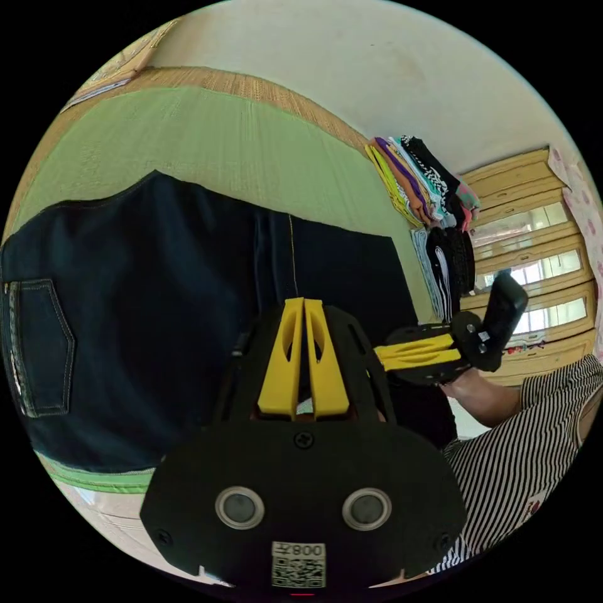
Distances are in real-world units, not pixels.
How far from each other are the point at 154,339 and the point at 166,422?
0.08m

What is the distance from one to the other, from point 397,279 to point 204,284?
14.24 inches

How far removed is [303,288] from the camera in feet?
0.78

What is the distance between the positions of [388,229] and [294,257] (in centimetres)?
44.7

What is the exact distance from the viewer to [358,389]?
67 millimetres

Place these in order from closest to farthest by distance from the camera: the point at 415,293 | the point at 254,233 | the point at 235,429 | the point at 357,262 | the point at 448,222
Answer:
the point at 235,429 < the point at 254,233 < the point at 357,262 < the point at 415,293 < the point at 448,222

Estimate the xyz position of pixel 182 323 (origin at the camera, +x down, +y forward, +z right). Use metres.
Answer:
(0.017, 0.151, -0.120)

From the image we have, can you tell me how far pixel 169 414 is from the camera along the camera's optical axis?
11.8cm

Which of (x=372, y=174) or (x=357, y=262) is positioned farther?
(x=372, y=174)

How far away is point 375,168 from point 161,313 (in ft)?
2.98

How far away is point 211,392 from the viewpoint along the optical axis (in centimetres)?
15.3

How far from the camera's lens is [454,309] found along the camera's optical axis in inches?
24.47

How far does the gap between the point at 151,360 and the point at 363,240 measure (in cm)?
37.9

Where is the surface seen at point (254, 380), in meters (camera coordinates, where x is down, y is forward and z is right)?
(0.032, 0.071, -0.021)

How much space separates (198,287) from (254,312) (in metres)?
0.07

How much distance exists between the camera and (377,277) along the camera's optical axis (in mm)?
322

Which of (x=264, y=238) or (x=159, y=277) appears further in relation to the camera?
(x=264, y=238)

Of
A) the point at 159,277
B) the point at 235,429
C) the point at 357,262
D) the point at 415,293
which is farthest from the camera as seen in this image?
the point at 415,293

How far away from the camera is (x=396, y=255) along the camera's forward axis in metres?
0.37

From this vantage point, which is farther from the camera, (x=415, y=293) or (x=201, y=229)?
(x=415, y=293)

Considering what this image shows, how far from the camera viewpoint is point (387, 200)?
22.93 inches

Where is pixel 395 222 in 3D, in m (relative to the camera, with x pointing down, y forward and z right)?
(-0.317, 0.571, 0.351)

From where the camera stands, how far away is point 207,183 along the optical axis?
0.20m
